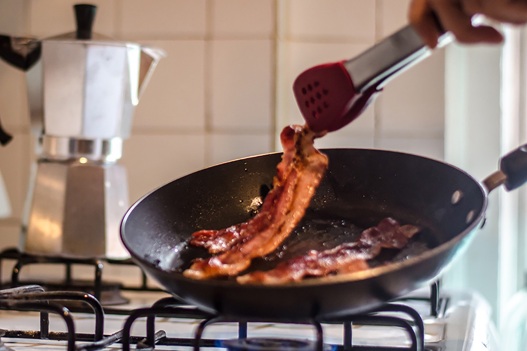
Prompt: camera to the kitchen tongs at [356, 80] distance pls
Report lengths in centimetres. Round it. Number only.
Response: 58

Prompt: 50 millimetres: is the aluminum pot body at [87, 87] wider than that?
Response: Yes.

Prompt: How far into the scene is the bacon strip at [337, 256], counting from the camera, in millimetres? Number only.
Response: 572

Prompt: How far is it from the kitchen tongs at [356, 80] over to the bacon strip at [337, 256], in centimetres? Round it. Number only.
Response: 12

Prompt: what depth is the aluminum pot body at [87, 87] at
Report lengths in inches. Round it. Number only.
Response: 29

